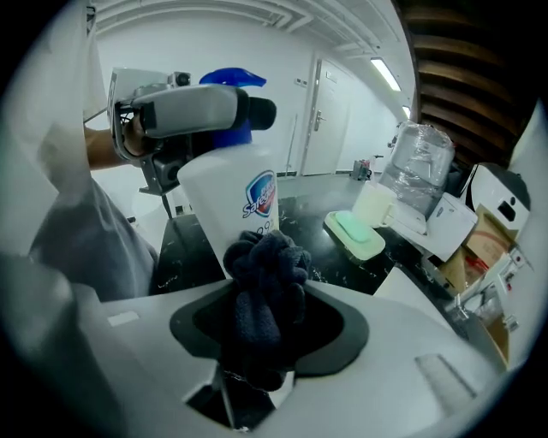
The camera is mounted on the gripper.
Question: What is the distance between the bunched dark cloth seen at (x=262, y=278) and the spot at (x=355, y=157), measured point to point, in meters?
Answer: I get 3.512 m.

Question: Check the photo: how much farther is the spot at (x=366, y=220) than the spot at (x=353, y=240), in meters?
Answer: Around 0.041 m, I think.

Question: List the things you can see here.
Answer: Pump bottle, dark cloth, soap, soap dish, boxes, door, gripper, person

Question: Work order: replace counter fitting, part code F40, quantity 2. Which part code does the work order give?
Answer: The part code is F40.

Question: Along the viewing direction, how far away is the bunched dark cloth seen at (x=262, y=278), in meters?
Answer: Approximately 0.085 m.

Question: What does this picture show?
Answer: It shows a gripper's view of a dark cloth and a white pump bottle on a dark counter, with a bar of soap on a dish nearby.

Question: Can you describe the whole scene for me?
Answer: A wide-angle view shows a gripper in front of a bunched dark cloth and a white pump bottle with a blue top on a dark counter. A green bar of soap sits on a pale dish nearby, with boxes and a plastic-wrapped object to the right. Behind them is a white room with a door, and a person in light clothing stands on the left.

